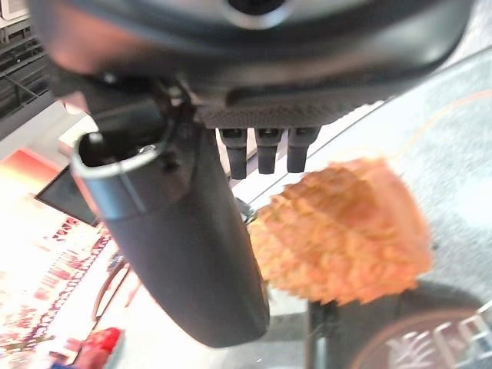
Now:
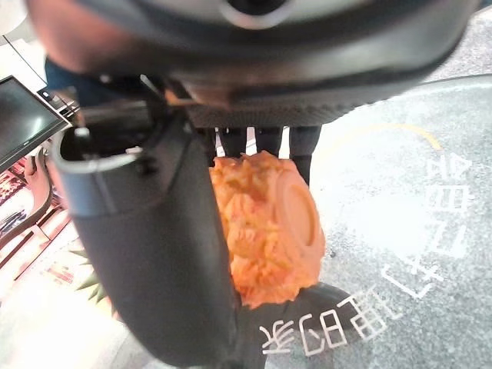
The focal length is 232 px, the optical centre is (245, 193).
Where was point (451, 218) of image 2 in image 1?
out of view
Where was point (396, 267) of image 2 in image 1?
out of view
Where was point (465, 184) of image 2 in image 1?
out of view
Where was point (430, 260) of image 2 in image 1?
out of view
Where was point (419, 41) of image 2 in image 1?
on the gripper
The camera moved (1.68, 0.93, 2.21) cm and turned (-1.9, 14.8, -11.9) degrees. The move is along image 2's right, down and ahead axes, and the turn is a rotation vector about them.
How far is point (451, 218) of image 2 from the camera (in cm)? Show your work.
In image 1: out of view, so can't triangulate
Depth by eye ≈ 12.6 cm
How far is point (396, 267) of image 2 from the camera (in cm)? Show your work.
In image 1: out of view, so can't triangulate
Depth by eye ≈ 12.6 cm
